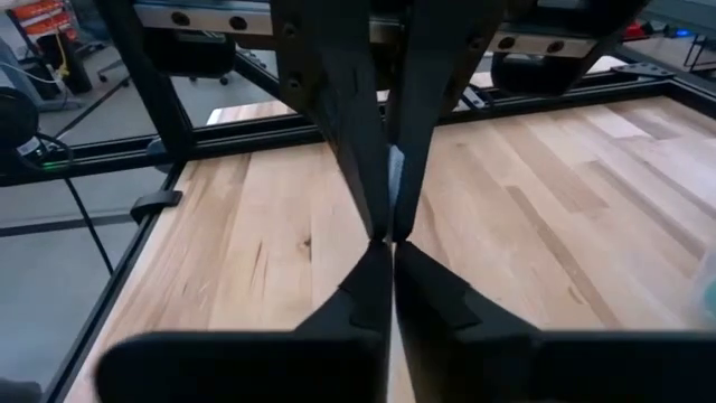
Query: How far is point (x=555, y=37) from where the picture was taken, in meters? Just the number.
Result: 0.140
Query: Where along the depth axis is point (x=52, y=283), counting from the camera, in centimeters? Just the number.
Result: 140.6
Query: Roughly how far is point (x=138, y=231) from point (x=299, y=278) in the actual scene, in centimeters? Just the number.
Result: 21.6
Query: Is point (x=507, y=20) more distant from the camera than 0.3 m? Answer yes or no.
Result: No.
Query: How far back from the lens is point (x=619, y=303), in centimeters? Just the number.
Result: 27.7
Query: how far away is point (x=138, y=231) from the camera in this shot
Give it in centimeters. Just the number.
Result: 41.1
